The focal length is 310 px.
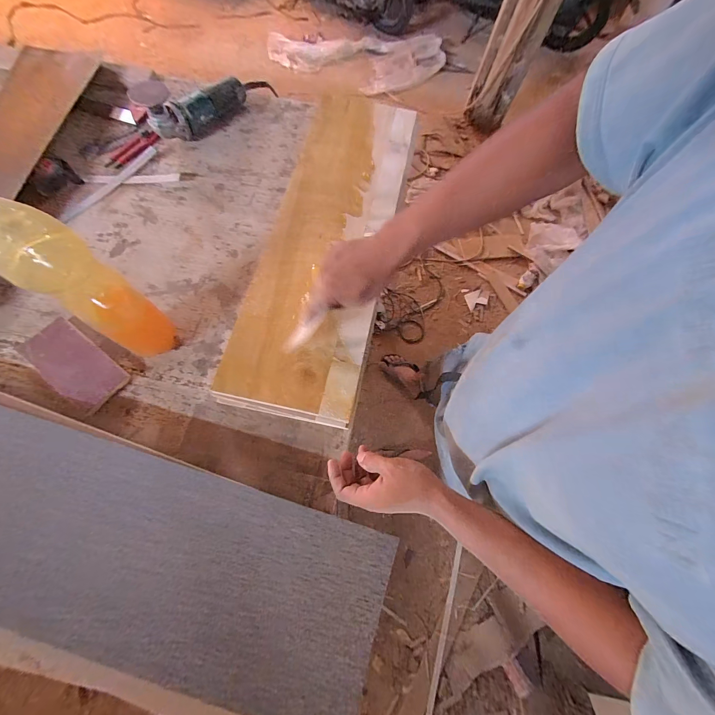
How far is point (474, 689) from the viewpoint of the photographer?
1069 mm

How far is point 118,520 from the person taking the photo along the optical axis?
446 millimetres

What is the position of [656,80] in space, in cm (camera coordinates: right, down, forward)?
(21.0, -19.4, 22.0)

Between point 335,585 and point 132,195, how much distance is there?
868mm

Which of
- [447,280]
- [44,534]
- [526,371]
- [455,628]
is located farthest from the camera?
[447,280]

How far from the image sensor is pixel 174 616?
415 millimetres

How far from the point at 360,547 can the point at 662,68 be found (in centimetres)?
56.9

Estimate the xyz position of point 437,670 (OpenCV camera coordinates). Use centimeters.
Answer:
(27.6, 107.6, 107.7)

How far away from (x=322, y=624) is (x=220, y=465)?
10.75 inches

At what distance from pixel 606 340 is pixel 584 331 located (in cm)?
2.3

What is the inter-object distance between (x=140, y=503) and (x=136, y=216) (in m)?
0.59

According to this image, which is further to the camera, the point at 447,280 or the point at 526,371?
the point at 447,280

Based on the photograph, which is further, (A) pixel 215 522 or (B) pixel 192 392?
(B) pixel 192 392

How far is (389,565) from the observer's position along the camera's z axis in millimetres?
447

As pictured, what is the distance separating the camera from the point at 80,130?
0.75 meters

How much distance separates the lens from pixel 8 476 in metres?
0.46

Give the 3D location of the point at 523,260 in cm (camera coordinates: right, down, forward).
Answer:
(87.5, -51.2, 164.9)

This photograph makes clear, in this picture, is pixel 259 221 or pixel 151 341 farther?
pixel 259 221

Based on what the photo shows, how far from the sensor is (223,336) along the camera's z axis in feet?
1.96

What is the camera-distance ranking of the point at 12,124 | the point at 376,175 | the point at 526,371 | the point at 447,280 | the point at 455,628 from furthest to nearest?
the point at 447,280
the point at 455,628
the point at 12,124
the point at 376,175
the point at 526,371

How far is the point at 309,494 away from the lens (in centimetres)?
51.0

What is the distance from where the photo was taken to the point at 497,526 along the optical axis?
0.35m

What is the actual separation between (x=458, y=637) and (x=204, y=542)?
1123mm
